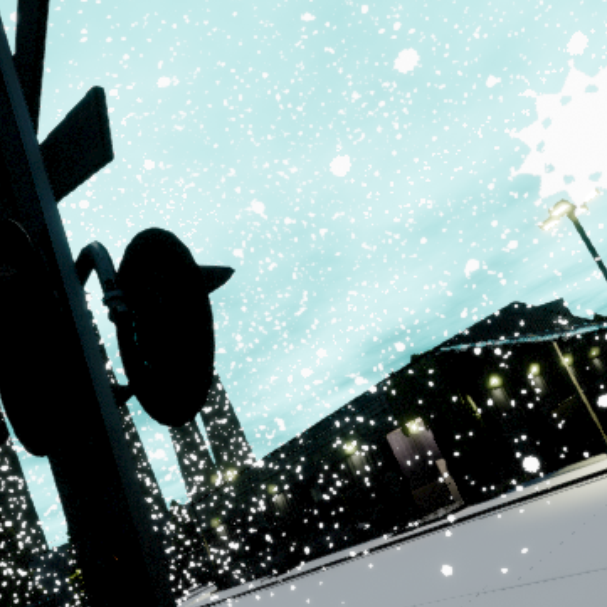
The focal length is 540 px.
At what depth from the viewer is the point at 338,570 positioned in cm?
2494

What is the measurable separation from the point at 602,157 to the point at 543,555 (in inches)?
512

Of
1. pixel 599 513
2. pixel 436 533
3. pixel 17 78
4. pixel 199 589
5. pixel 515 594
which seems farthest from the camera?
pixel 199 589

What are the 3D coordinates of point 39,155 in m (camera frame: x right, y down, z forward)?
(-1.04, -0.56, 2.30)

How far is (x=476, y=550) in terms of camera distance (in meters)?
15.1

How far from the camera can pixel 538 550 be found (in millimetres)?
11825

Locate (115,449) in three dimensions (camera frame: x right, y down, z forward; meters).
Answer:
(-0.66, 0.53, 1.88)

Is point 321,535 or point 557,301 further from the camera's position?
point 557,301

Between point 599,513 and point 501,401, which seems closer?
point 599,513

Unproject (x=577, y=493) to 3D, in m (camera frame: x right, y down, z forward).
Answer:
(9.51, 6.63, 17.34)

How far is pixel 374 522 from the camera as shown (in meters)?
30.5

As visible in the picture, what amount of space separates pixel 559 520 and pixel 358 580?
832 cm

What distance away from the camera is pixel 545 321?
37.4 metres

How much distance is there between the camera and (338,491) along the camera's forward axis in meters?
32.7

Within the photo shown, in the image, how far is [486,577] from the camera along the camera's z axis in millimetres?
11441

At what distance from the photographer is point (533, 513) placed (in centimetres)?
1712

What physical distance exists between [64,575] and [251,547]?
4954cm

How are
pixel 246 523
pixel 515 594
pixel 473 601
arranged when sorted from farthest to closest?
pixel 246 523, pixel 473 601, pixel 515 594

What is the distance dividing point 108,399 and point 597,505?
1597 centimetres

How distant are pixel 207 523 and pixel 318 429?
18.2 m

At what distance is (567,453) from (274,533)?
21.1 m

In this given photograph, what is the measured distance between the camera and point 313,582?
2461 cm

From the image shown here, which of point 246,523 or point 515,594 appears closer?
point 515,594
